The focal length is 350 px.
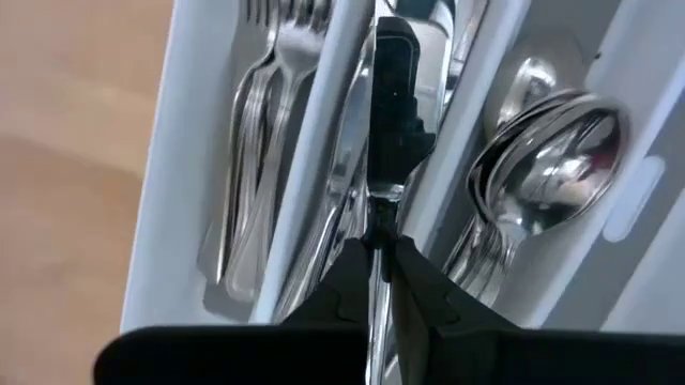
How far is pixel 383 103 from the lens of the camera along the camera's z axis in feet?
0.345

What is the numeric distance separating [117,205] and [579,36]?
264 mm

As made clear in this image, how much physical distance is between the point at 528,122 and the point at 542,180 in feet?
0.072

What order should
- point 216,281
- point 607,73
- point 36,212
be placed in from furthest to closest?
1. point 36,212
2. point 216,281
3. point 607,73

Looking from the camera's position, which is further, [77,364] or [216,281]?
[77,364]

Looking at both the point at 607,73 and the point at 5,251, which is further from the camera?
the point at 5,251

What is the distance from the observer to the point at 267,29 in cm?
15.6

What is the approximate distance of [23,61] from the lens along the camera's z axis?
8.05 inches

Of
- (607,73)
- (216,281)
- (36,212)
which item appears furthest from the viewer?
(36,212)

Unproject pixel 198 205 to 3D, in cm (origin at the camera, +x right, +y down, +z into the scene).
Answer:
(-7.6, 0.6, 18.2)

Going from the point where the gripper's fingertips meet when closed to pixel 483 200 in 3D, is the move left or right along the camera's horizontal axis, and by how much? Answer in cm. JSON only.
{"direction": "right", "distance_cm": 4.4}

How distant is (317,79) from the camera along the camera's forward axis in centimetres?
14.4

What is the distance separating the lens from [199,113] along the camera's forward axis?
16.1 cm

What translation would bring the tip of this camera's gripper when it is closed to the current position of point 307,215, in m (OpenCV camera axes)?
(-0.029, -0.008, 0.065)

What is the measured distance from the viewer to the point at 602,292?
0.550ft

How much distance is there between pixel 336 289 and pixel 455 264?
100 mm

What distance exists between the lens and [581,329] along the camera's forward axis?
0.179m

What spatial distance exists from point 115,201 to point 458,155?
0.665ft

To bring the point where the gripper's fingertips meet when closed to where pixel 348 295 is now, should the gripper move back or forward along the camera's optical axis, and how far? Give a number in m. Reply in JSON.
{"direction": "back", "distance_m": 0.040}

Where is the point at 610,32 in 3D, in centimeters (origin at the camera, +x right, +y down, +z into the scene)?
(11.5, -7.0, 14.8)

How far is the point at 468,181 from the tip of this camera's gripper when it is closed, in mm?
53

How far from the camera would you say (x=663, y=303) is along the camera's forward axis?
0.160 meters

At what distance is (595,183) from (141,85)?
22.5 centimetres

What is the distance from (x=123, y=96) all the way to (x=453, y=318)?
0.705 feet

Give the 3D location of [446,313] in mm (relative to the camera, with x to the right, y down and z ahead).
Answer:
(19, 22, 63)

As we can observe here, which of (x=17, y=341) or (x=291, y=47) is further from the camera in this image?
(x=17, y=341)

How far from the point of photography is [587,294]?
0.553 feet
